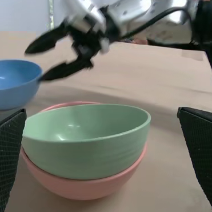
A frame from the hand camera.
What is the Euclidean distance between the surface at (131,152) and the surface at (166,0)?
22.1 centimeters
Depth reading at the surface at (131,152)?
19.9 centimeters
Need depth of the surface at (95,180) from the camera.
19.4 centimeters
